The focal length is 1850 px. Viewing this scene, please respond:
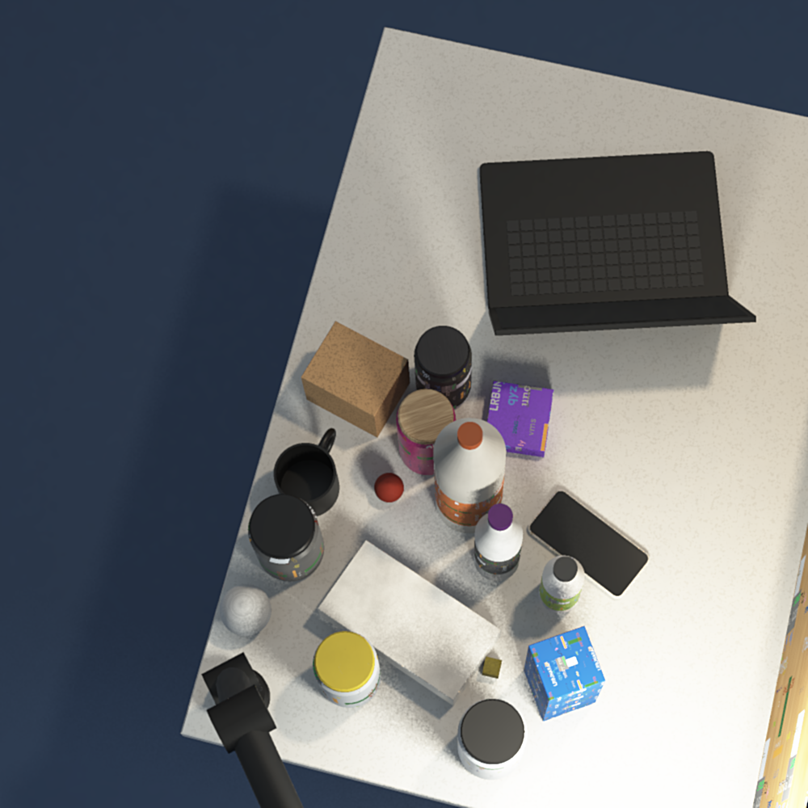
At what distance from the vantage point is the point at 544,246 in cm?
255.1

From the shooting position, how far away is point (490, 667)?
93.23 inches

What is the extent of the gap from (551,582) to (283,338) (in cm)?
120.7

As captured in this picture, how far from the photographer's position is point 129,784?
314.7 centimetres

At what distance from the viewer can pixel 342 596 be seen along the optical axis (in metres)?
2.374

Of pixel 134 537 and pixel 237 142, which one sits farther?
pixel 237 142

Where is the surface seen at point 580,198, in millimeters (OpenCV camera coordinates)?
(246, -286, 2573)

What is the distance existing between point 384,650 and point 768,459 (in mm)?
575

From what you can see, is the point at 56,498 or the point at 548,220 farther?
the point at 56,498

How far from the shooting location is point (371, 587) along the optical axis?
93.59 inches

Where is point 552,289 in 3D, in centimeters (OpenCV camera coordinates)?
(20.3, -15.7, 253.3)

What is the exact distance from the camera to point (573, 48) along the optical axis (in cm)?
354.8

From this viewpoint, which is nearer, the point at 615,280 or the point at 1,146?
the point at 615,280

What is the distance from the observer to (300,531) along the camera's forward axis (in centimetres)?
231.5

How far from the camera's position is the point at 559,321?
2.361 metres

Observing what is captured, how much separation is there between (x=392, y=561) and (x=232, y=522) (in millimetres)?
941

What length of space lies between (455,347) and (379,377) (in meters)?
0.113
